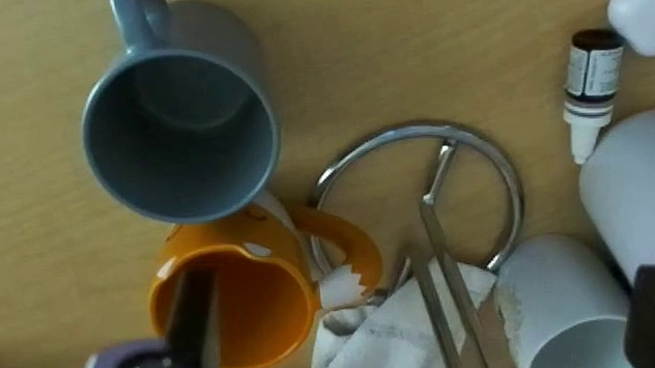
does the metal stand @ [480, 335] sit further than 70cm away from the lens no
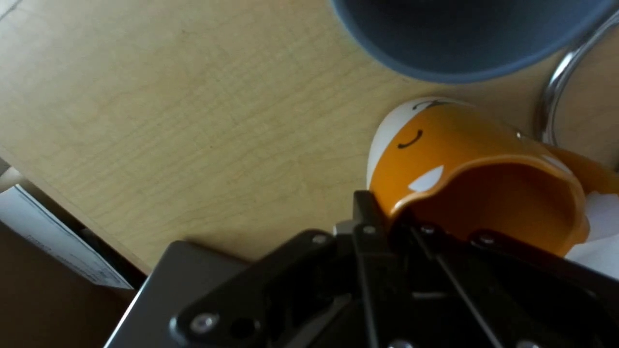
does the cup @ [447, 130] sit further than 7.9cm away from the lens yes
